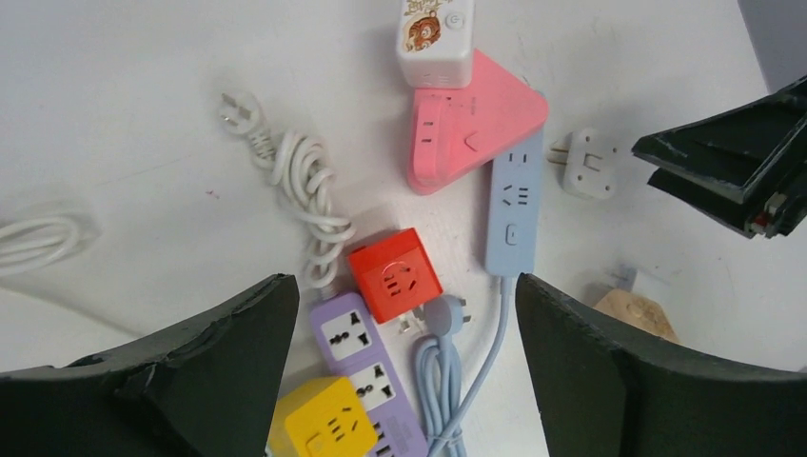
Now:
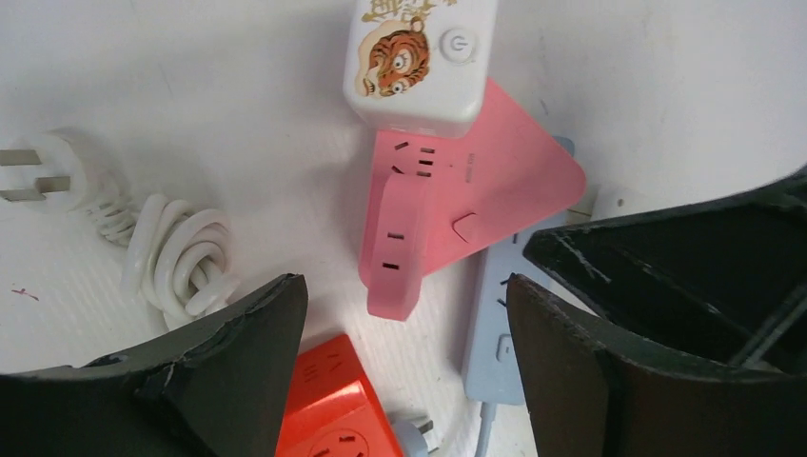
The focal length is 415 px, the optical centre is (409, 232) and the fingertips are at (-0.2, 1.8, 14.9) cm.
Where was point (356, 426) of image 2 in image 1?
[411, 261]
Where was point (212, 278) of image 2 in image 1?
[319, 170]
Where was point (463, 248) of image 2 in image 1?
[474, 154]
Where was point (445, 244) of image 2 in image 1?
[461, 153]
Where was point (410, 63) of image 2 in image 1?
[430, 32]
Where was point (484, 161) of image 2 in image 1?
[482, 101]
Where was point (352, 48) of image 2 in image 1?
[399, 28]
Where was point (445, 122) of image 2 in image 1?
[451, 62]
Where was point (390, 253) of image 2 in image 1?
[424, 152]
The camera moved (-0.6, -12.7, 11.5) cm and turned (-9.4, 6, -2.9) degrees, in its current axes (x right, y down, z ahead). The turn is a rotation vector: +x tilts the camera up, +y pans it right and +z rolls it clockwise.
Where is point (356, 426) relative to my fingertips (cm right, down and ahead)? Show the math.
Match in image 1: (411, 261)
Lens distortion: small
With the camera's turn undone = (411, 261) rotated by (9.4, -6, 2.9) degrees = (368, 192)
Parallax in y = 192 - 426 = -234 px
Pixels from centre = 192 - 232 = -40 px
Depth = (focal length * move down - pixels from centre * move ahead) / parallax = (415 * (-12.7) - (-40) * 11.5) / (-234) = (-5270.5 - (-460)) / (-234) = -4810.5 / (-234) = 20.6 cm
Right of the camera = (x - centre x) * depth / focal length = (356 - 409) * 20.6 / 415 = -2.6 cm
Down from the camera = (y - centre y) * depth / focal length = (426 - 232) * 20.6 / 415 = 9.6 cm
From the fingertips = (right, down, depth) - fingertips = (-2.6, 9.6, 20.6) - (-0.2, 1.8, 14.9) = (-2.4, 7.8, 5.7) cm
Would the fingertips close on that exact spot? no
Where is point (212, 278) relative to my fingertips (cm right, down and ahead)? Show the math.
Match in image 1: (319, 170)
Lens distortion: small
With the camera's turn undone = (319, 170) rotated by (9.4, -6, 2.9) degrees = (273, 89)
Parallax in y = 89 - 278 = -189 px
Pixels from centre = 89 - 232 = -143 px
Depth = (focal length * move down - pixels from centre * move ahead) / parallax = (415 * (-12.7) - (-143) * 11.5) / (-189) = (-5270.5 - (-1644.5)) / (-189) = -3626 / (-189) = 19.2 cm
Right of the camera = (x - centre x) * depth / focal length = (212 - 409) * 19.2 / 415 = -9.1 cm
Down from the camera = (y - centre y) * depth / focal length = (278 - 232) * 19.2 / 415 = 2.1 cm
From the fingertips = (right, down, depth) - fingertips = (-9.1, 2.1, 19.2) - (-0.2, 1.8, 14.9) = (-8.9, 0.3, 4.3) cm
Would the fingertips close on that exact spot? no
